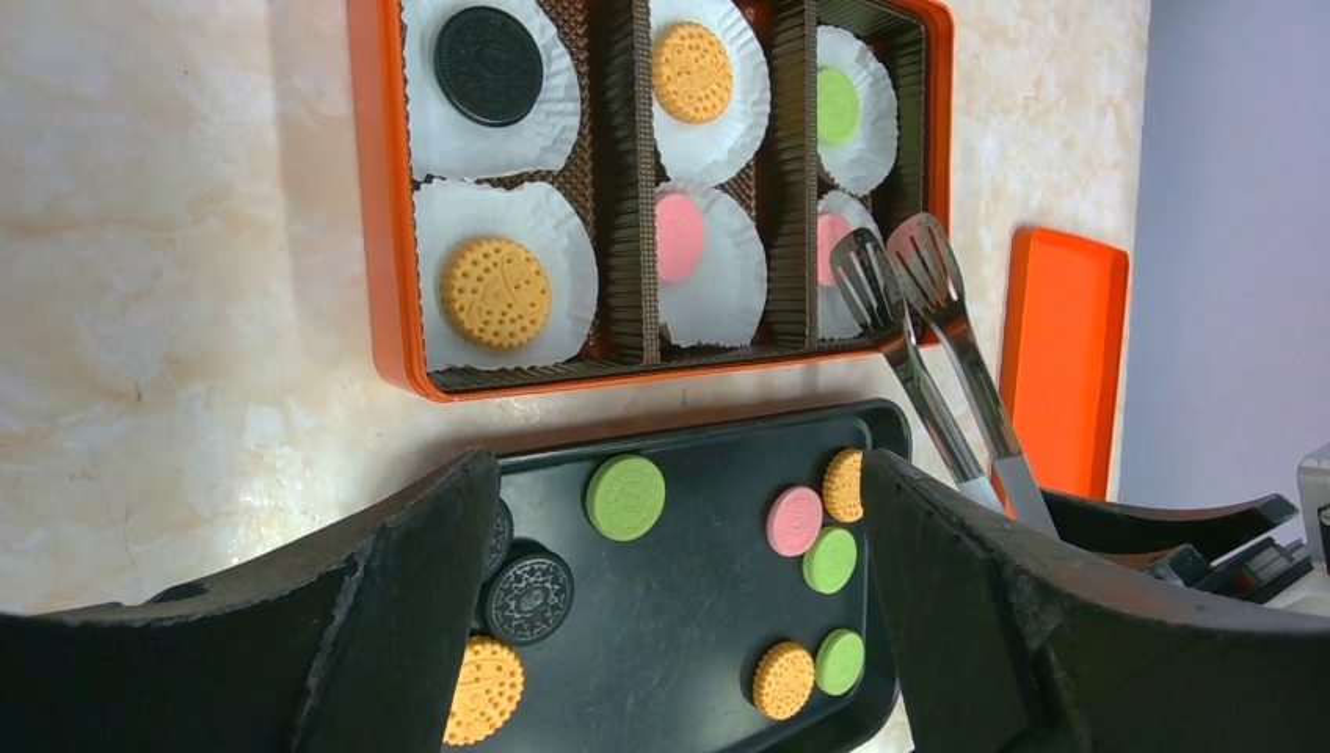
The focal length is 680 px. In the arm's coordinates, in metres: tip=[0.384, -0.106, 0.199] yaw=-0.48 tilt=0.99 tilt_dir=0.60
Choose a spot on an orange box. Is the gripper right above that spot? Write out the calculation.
Orange box: pixel (366, 189)
Going straight down, the gripper lands at: (432, 406)
Offset right in the picture ~ -0.030 m
Offset up in the picture ~ 0.087 m
Picture right, in the arm's axes = (cos(yaw), sin(yaw)) = (cos(-0.48), sin(-0.48)) = (0.887, -0.462)
Picture up, in the arm's axes = (-sin(yaw), cos(yaw)) = (0.462, 0.887)
Move = offset right * picture right + offset up * picture up = -0.030 * (0.887, -0.462) + 0.087 * (0.462, 0.887) = (0.014, 0.091) m
Target = tip + move = (0.384, -0.106) + (0.014, 0.091) = (0.398, -0.015) m
Distance to move = sqrt(0.014**2 + 0.091**2) = 0.092 m
Lined up (within 0.02 m)? 0.092 >= 0.02, so no
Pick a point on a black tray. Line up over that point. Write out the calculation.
Black tray: pixel (690, 628)
Going straight down, the gripper lands at: (432, 406)
Offset right in the picture ~ 0.149 m
Offset up in the picture ~ -0.137 m
Picture right, in the arm's axes = (cos(yaw), sin(yaw)) = (cos(-0.48), sin(-0.48)) = (0.887, -0.462)
Picture up, in the arm's axes = (-sin(yaw), cos(yaw)) = (0.462, 0.887)
Move = offset right * picture right + offset up * picture up = 0.149 * (0.887, -0.462) + (-0.137) * (0.462, 0.887) = (0.069, -0.190) m
Target = tip + move = (0.384, -0.106) + (0.069, -0.190) = (0.453, -0.296) m
Distance to move = sqrt(0.069**2 + (-0.190)**2) = 0.202 m
Lined up before moving (within 0.02 m)? 0.202 >= 0.02, so no
